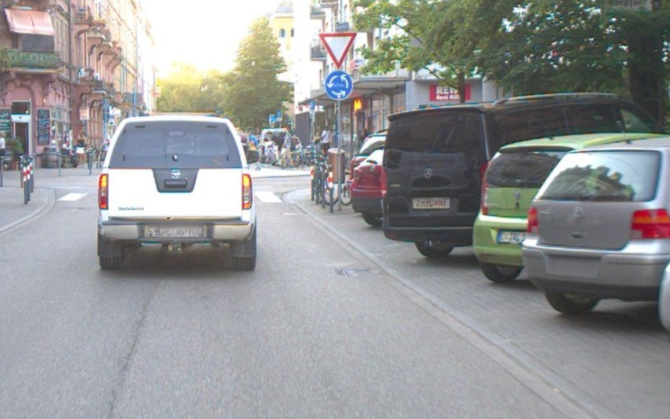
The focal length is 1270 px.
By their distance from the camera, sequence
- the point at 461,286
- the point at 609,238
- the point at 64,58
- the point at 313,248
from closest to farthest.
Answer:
the point at 609,238 < the point at 461,286 < the point at 313,248 < the point at 64,58

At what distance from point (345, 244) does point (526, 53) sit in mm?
8492

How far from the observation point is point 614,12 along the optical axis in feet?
84.1

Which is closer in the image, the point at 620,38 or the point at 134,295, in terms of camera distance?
the point at 134,295

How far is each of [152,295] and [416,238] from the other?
4.21 metres

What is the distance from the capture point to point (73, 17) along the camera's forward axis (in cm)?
7197

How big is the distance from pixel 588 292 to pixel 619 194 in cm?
83

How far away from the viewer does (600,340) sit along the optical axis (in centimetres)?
985

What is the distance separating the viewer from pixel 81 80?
73644mm

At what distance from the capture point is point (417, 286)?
13.6 m

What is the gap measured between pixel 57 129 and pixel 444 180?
166ft

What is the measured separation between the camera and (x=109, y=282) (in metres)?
13.7

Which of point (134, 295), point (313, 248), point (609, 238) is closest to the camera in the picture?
point (609, 238)

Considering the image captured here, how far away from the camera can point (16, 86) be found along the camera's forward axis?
59233 millimetres

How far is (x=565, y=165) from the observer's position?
1077 centimetres

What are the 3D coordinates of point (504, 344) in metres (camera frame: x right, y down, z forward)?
(1.28, 0.97, 9.78)

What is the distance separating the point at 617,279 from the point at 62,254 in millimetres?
9042

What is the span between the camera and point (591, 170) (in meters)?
10.8

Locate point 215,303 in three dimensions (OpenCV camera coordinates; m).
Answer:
(-1.13, 0.84, 11.97)

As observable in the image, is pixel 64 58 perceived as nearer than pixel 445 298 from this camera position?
No

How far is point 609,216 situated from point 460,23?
1666cm

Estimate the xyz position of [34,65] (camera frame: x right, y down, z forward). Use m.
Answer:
(-14.21, -6.45, 58.93)

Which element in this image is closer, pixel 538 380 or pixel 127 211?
pixel 538 380
